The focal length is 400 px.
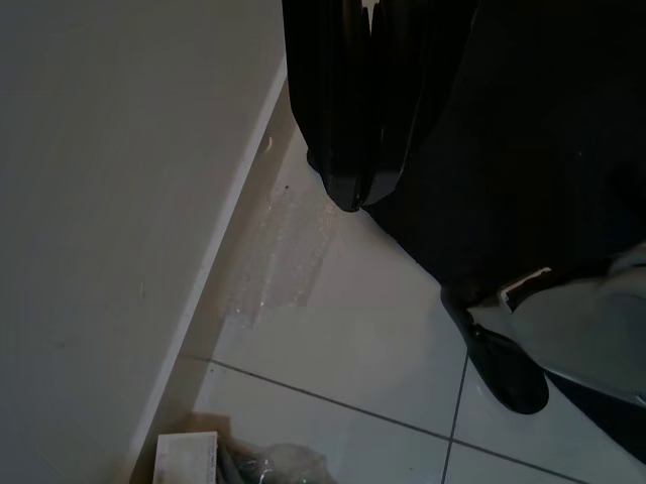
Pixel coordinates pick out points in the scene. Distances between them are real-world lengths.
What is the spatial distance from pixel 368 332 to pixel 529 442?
26.1 centimetres

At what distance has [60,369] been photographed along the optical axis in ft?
1.20

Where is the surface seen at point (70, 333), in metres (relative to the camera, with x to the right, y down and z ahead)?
(-0.239, 0.080, 0.366)

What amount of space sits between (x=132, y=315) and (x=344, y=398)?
317 millimetres

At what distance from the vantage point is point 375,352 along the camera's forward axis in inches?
23.38

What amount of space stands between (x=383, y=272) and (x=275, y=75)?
36.6 centimetres

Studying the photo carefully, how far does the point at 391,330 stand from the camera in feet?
1.97

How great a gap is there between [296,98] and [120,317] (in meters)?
0.43

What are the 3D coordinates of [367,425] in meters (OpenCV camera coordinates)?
(0.062, 0.254, 0.564)

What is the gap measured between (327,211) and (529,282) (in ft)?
1.23

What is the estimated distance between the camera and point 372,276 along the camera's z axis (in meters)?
0.63

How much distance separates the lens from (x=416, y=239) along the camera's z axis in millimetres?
627

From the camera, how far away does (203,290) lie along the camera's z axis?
0.56 m

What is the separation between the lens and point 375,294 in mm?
619

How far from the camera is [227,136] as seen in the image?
1.809ft

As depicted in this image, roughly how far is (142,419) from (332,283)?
326 mm

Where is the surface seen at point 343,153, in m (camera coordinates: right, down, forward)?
(0.004, -0.019, 0.078)

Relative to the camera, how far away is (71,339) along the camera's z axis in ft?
1.21
